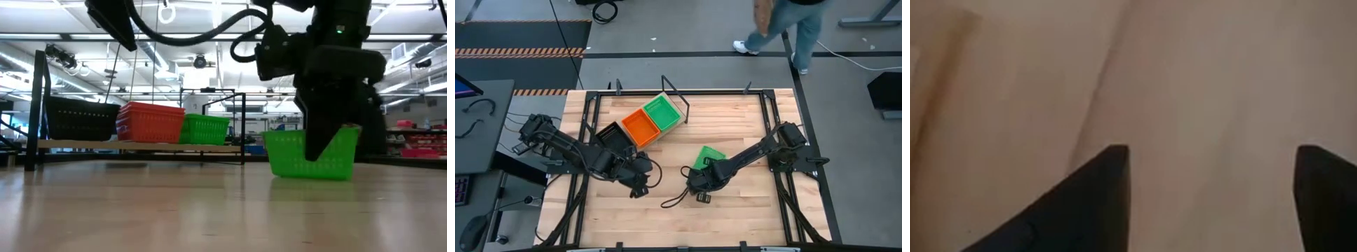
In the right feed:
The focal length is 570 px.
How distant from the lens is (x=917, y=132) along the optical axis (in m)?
0.291

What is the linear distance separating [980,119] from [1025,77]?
0.100 ft

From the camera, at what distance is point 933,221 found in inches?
11.28

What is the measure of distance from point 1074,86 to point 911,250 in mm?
113

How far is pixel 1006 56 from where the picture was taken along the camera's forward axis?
28.9 cm

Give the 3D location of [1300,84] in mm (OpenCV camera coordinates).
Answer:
(82, -21, 271)

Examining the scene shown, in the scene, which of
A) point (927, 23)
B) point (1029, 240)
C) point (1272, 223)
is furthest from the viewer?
point (927, 23)

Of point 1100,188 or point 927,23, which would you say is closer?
point 1100,188

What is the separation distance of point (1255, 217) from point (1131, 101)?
82mm

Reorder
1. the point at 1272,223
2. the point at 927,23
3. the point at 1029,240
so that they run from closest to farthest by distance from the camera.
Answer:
the point at 1029,240 → the point at 1272,223 → the point at 927,23

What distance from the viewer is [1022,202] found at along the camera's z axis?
283mm

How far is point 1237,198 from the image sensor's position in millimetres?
271

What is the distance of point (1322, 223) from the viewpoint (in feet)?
0.299

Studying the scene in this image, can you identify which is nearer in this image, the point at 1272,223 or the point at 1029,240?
the point at 1029,240

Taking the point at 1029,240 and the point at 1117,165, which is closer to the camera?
the point at 1029,240

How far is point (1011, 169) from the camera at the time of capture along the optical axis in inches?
11.20

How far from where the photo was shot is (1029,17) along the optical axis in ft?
0.950

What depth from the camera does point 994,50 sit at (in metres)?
0.290

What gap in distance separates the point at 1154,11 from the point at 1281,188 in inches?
4.23

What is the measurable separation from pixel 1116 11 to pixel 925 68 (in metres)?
0.102

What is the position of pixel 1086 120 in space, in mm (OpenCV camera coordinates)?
(-23, -3, 282)

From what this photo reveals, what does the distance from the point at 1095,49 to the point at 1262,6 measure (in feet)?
0.285

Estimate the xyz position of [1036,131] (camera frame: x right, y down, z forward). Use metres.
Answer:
(-0.048, 0.002, 0.285)
